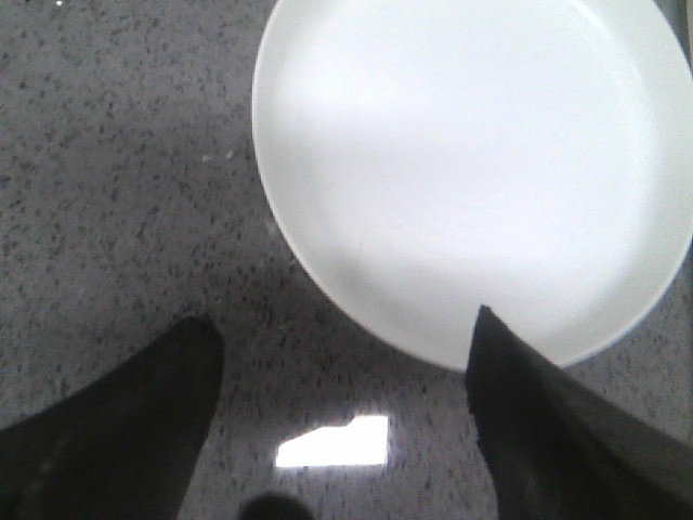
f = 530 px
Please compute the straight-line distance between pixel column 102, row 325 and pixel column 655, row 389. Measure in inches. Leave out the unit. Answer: 8.7
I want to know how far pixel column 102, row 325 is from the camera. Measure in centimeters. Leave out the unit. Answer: 19.4
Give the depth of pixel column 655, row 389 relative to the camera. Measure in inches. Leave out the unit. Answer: 8.8
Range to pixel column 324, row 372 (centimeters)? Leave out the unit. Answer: 20.3
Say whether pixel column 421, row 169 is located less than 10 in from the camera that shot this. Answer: Yes.
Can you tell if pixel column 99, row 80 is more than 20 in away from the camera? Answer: No.
